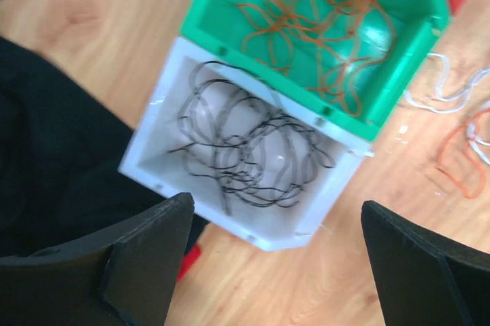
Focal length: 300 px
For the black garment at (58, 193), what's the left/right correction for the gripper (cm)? Left: 22.8 centimeters
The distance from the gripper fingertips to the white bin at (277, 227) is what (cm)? 13.2 centimeters
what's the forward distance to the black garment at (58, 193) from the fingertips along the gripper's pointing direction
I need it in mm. 86 millimeters
